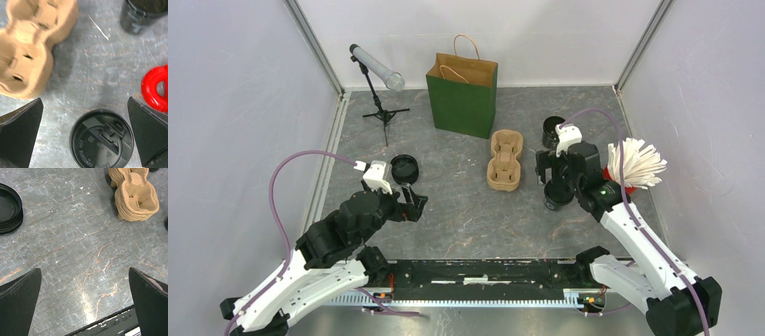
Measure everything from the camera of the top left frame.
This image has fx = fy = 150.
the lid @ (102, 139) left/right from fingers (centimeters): 2.3 right
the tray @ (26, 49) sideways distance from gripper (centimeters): 10.4 left
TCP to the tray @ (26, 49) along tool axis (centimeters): 13.4
